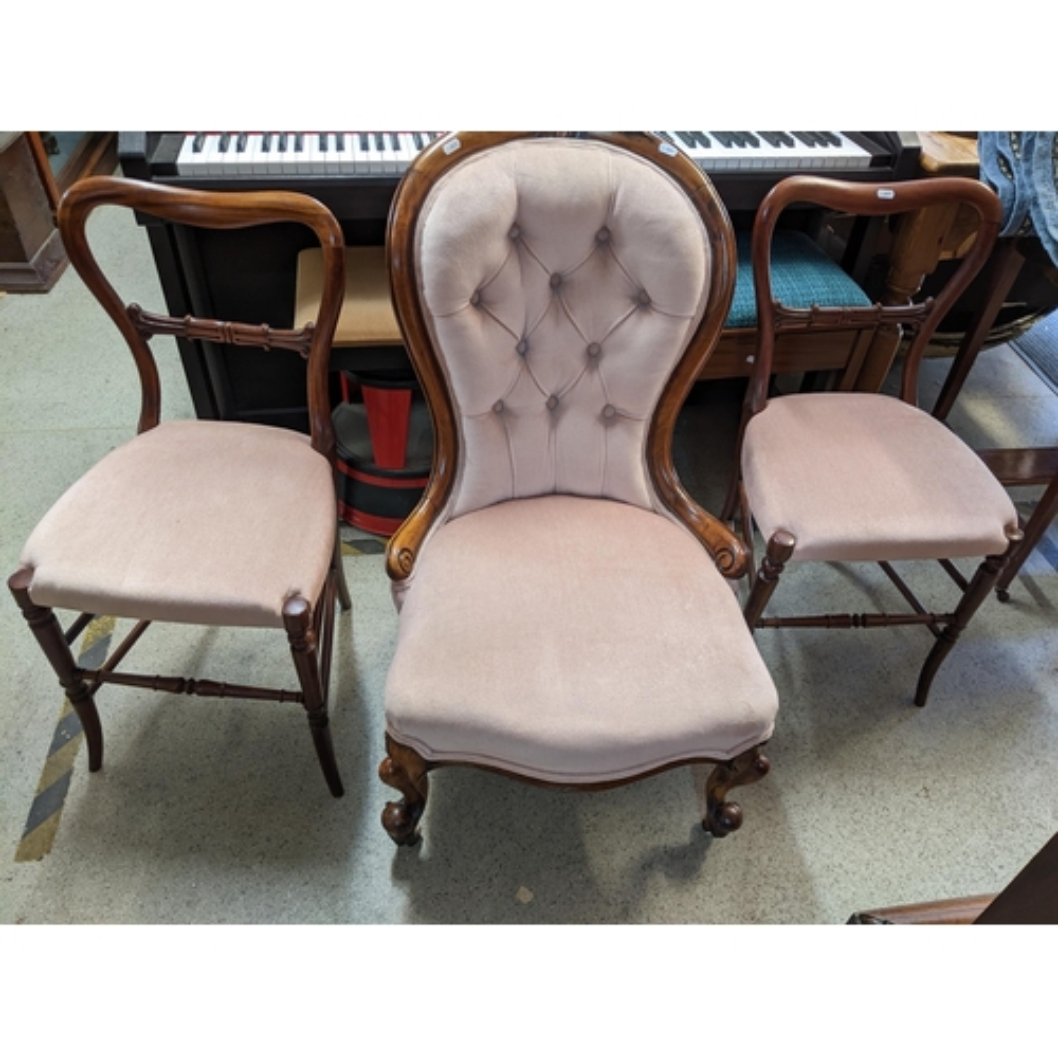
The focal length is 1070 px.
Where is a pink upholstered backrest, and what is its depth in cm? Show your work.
Position in the image: (559, 316)
Edge pixels: (542, 494), (568, 142)
Apparent size = sqrt((568 - 542)**2 + (494 - 142)**2) = 353 px
Physical size ~ 51.3 cm
Depth = focal length * physical size / apparent size = 1070 * 51.3 / 353 = 155.5 cm
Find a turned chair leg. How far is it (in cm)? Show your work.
Position in the image: (312, 686)
Edge pixels: (295, 597), (335, 796)
Apparent size = sqrt((335 - 295)**2 + (796 - 597)**2) = 203 px
Physical size ~ 30.0 cm
Depth = focal length * physical size / apparent size = 1070 * 30.0 / 203 = 158.1 cm
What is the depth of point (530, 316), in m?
1.578
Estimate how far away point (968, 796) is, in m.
1.852
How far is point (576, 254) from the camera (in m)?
1.533
